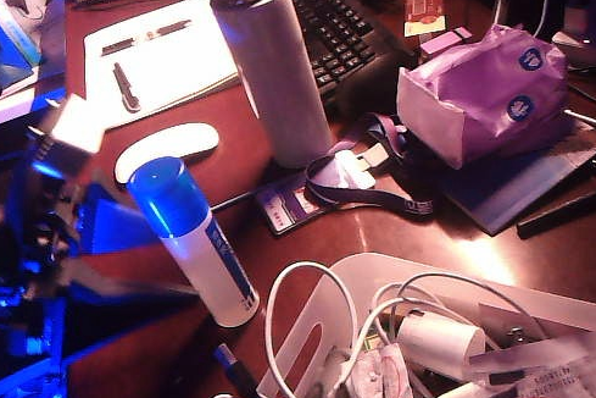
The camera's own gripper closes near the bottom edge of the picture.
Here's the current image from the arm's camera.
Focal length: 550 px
You're trying to reach the pinkish pouch. Move left or right? Use a full sentence. In this image, the pinkish pouch sits on the gripper's right.
Looking down the gripper's axis, how far ahead of the tips is the box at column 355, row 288? Use a full sentence. In the pointing direction, the distance still to close between the jaws and the box is 8.0 in.
From the tips of the fingers, how far is it to the glue? Use a full sentence. The glue sits 12.1 in from the gripper's fingertips.
Find the depth of the lanyard card. Use a full sentence. The estimated depth of the lanyard card from the camera is 20.7 in.
Would the gripper still be short of the flask after advancing 11 in in the direction it points? Yes or no? yes
